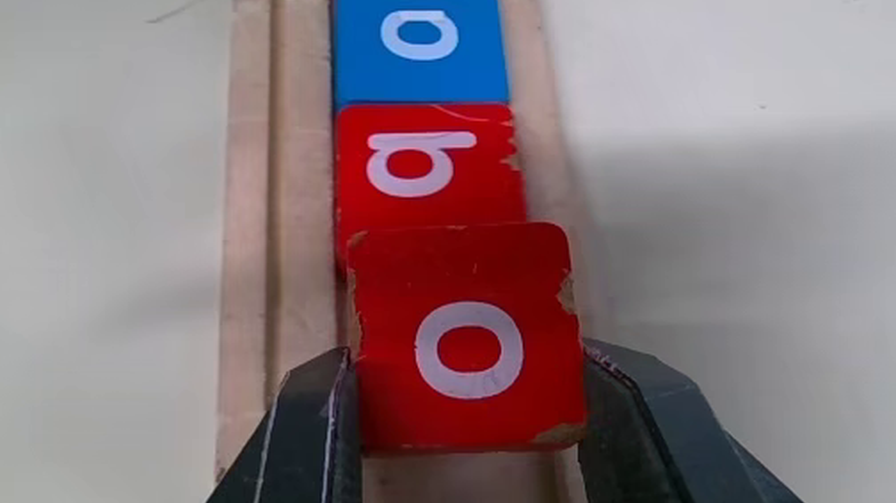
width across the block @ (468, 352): 0.029 meters
